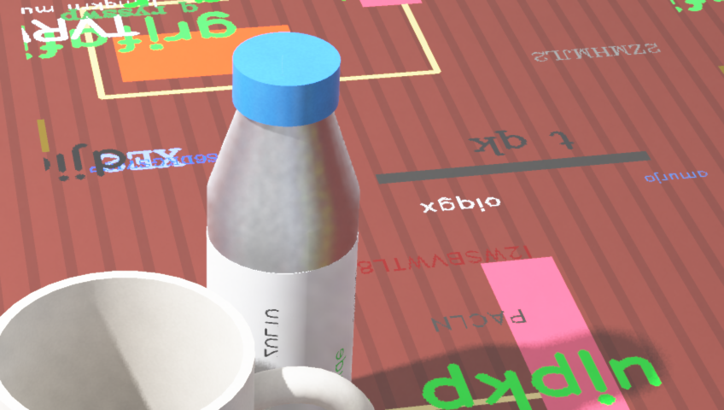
1. What distance is there between the bottle at x=287, y=207 and point x=203, y=349? Reply in plain English.
~4.6 centimetres
2. What distance is there between point x=508, y=99 and point x=568, y=348? Reply in plain English.
~16.5 centimetres
3. What distance is there between point x=518, y=166 and point x=647, y=159? Reply in plain English.
~5.2 centimetres
